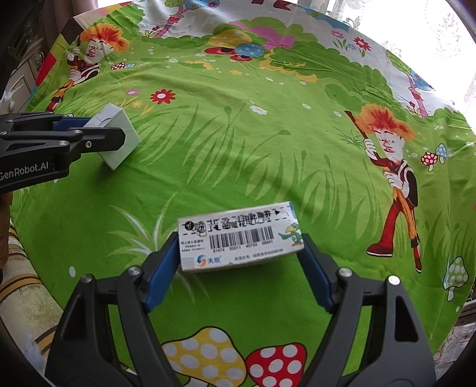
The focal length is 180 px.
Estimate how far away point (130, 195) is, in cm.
13.7
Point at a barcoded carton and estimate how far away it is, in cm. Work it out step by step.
Pixel: (239, 236)
Edge pixels: (235, 209), (244, 264)
Size in pixels = sqrt((244 - 235)**2 + (264 - 209)**2) = 56 px
True size ~ 3.3 cm
Depth = focal length * true size / size in pixels = 180 * 3.3 / 56 = 10.6 cm
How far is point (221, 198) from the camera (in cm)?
14.5
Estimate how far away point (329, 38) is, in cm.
26.2
